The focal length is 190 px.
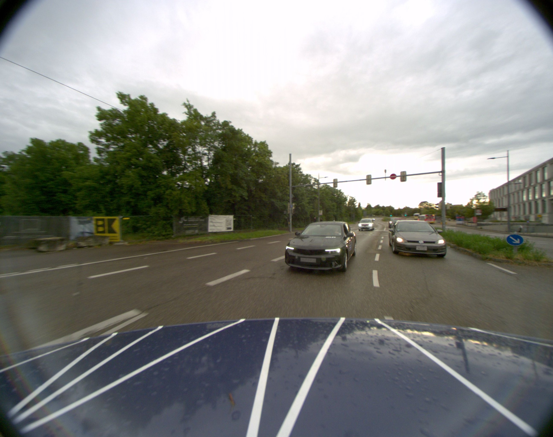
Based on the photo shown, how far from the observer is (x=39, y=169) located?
23.2 metres

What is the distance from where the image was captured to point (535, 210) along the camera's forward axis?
5171 cm

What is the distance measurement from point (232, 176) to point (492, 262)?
2018 cm

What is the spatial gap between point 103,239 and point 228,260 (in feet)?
34.7

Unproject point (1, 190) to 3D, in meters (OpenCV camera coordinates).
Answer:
(-73.18, -7.89, 51.52)

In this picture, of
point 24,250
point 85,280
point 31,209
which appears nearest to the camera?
point 85,280

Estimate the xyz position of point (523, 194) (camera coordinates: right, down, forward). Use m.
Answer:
(72.09, -7.82, 57.02)

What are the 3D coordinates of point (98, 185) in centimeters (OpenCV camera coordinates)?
(-1426, -276, 1542)

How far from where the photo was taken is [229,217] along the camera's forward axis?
2136 centimetres

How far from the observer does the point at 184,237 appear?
16600 mm

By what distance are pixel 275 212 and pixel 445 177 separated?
18778 mm

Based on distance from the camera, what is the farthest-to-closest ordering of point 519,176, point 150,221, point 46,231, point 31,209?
point 519,176, point 31,209, point 150,221, point 46,231

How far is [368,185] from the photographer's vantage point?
803 inches

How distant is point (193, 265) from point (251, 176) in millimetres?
13962

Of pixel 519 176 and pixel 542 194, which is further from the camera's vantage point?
pixel 519 176

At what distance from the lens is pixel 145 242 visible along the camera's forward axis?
14572 mm

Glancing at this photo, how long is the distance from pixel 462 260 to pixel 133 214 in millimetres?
22543

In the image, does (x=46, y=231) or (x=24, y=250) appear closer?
(x=24, y=250)

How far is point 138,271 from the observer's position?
664 centimetres

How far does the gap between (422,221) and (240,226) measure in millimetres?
72011

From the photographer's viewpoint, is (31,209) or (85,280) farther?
(31,209)

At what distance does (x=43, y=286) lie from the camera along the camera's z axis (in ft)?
17.5

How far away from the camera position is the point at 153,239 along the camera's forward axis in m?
15.0
